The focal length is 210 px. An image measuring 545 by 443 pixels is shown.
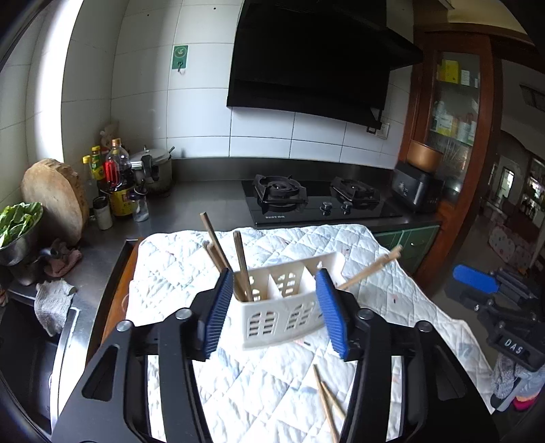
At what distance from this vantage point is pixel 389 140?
120.6 cm

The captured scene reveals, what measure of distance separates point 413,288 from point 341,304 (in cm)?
52.6

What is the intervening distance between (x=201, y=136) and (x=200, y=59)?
0.40 metres

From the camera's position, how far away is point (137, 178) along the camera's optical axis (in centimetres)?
70.4

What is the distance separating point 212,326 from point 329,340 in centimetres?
34.1

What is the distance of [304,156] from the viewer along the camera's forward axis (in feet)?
3.72

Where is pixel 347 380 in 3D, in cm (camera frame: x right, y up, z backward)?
(12.1, -26.8, -26.0)

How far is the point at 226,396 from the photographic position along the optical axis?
0.23m

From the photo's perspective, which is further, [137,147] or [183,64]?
[137,147]

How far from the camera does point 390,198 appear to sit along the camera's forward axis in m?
1.09

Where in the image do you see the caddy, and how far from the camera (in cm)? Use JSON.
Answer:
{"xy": [289, 307], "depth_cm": 27.0}

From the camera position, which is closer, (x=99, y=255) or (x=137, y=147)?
(x=99, y=255)

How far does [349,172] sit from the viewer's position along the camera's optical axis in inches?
48.53

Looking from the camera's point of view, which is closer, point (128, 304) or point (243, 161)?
point (128, 304)

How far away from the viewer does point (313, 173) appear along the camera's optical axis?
1171mm

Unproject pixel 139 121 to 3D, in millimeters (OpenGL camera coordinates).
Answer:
(-667, 487, -793)

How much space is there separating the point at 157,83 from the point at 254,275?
100.2cm

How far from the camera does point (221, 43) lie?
712mm
